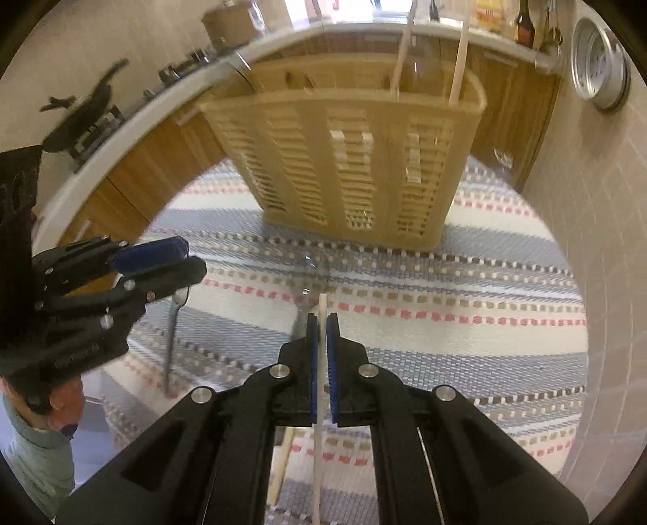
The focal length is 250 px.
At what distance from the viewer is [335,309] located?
204 mm

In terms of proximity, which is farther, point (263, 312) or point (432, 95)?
point (263, 312)

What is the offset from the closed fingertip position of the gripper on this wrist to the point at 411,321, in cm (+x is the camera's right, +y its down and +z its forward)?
(7.0, 1.1, 5.9)

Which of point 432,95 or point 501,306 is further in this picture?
point 501,306

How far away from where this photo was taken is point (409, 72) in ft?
0.426

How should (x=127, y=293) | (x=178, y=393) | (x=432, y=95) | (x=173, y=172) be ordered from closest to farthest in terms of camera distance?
(x=127, y=293), (x=432, y=95), (x=178, y=393), (x=173, y=172)

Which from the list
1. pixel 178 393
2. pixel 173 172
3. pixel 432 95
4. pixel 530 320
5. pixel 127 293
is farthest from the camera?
pixel 173 172

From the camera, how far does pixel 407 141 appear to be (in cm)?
11.9

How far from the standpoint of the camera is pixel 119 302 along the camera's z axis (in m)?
0.084

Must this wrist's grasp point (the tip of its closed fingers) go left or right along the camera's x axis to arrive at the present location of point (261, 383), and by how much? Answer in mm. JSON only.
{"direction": "left", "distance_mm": 21}

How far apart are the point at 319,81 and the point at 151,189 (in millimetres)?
577

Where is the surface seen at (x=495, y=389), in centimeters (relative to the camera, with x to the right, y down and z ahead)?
(14.0, 10.2, 14.6)

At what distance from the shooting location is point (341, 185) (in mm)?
170

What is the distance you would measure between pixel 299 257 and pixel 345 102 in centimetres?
15.1

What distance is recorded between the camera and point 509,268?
18.8 centimetres

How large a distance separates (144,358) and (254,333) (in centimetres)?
14.7

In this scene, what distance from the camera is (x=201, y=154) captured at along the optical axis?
619 mm

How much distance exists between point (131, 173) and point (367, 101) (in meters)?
0.616

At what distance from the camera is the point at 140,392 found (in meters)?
0.191

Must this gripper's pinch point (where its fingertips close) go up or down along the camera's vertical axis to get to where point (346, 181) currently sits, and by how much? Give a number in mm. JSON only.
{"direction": "up", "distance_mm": 93}

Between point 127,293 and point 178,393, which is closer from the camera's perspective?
point 127,293

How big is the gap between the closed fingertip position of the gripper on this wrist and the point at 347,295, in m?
0.082

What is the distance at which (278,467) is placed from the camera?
0.147 meters

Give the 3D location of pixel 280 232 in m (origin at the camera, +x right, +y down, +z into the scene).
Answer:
(-0.043, -0.032, 0.251)

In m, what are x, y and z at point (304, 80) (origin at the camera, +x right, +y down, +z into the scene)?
(-0.015, -0.148, 0.161)

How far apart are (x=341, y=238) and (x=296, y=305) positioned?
75 mm
